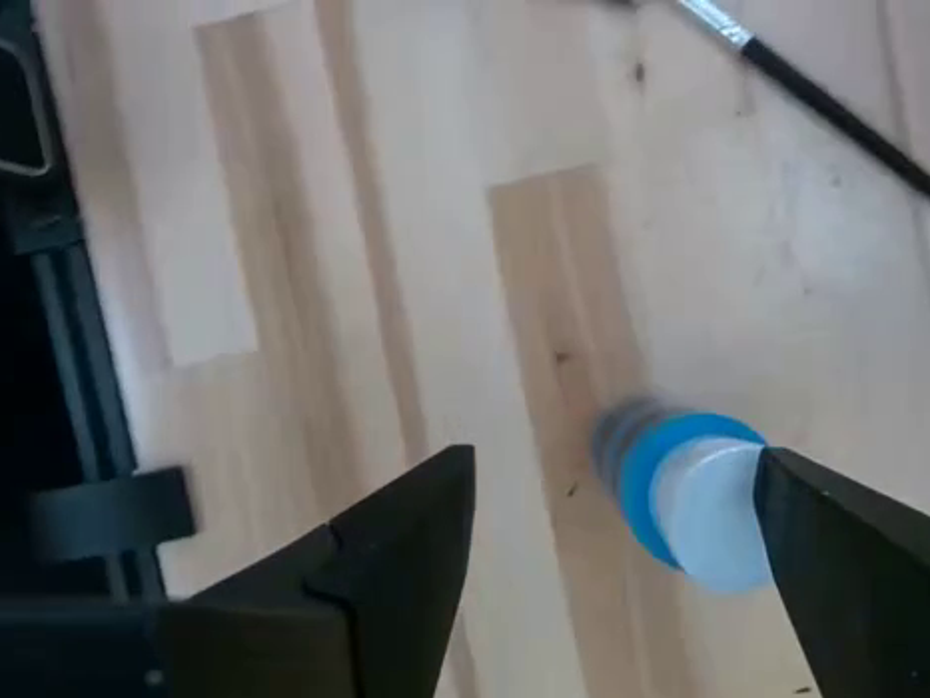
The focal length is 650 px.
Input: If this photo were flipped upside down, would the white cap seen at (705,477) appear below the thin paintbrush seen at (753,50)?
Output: no
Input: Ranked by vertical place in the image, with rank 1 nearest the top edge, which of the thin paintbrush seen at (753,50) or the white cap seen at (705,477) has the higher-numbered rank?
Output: the white cap
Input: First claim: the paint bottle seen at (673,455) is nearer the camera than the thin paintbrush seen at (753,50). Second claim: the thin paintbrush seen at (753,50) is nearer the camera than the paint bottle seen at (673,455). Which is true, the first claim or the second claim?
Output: the first claim
